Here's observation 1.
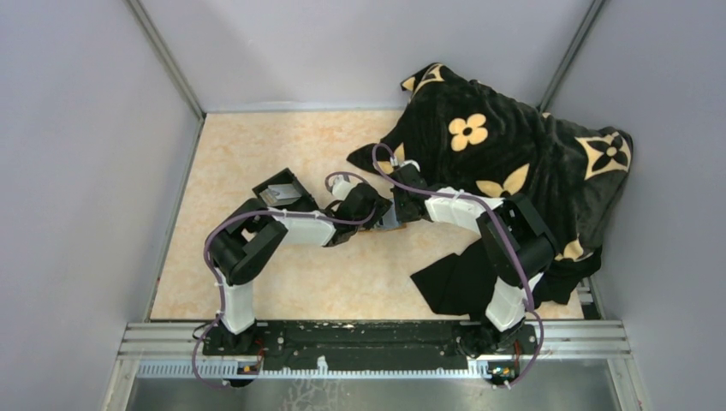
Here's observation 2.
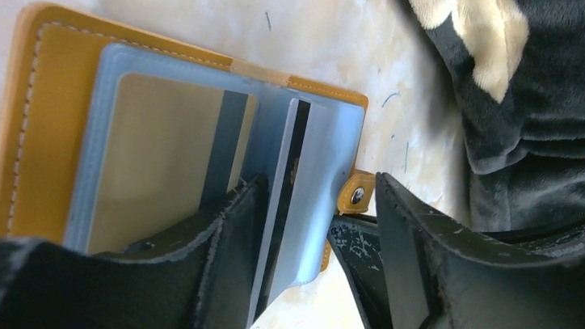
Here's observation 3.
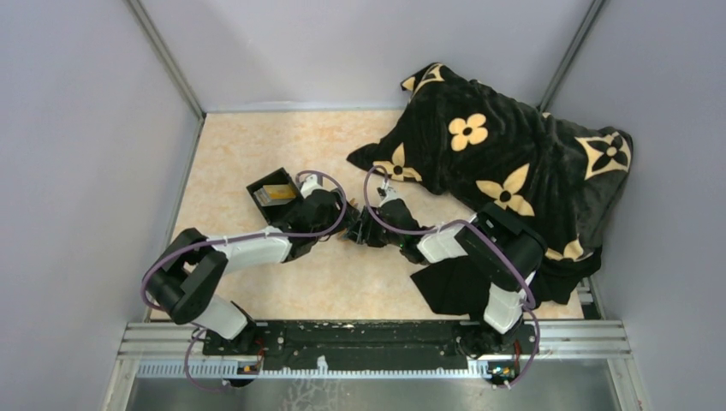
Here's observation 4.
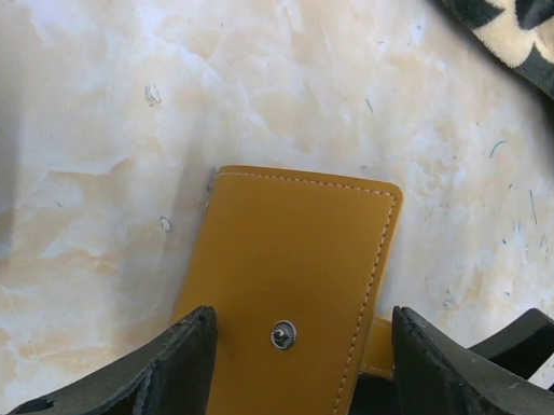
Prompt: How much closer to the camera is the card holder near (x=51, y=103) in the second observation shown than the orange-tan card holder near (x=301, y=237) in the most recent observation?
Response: 7.3cm

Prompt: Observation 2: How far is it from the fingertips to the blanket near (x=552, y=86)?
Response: About 14.5cm

